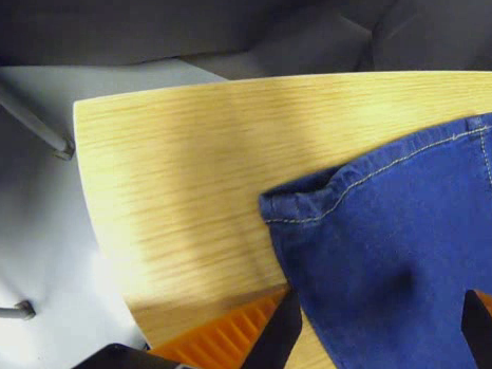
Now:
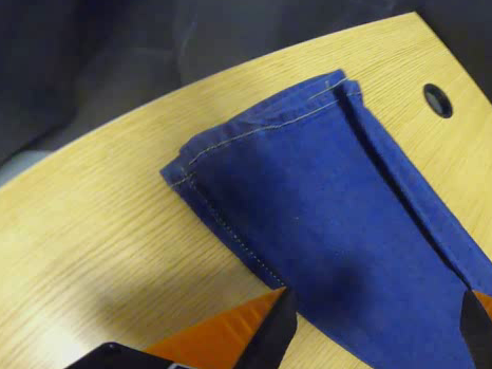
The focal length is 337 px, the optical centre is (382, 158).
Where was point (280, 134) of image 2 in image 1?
out of view
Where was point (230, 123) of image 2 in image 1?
out of view
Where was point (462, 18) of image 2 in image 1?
out of view
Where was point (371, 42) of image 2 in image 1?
out of view
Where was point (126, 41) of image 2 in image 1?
[343, 9]
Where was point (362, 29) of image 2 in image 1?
out of view
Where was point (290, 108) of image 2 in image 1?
out of view
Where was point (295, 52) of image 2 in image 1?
out of view
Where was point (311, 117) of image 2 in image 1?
out of view
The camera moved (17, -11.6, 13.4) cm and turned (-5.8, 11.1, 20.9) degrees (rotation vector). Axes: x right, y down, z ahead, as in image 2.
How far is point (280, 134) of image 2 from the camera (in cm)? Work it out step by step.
In image 1: out of view, so can't triangulate
Depth by eye ≈ 26.8 cm
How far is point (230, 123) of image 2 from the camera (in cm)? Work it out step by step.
In image 1: out of view, so can't triangulate
Depth by eye ≈ 23.8 cm
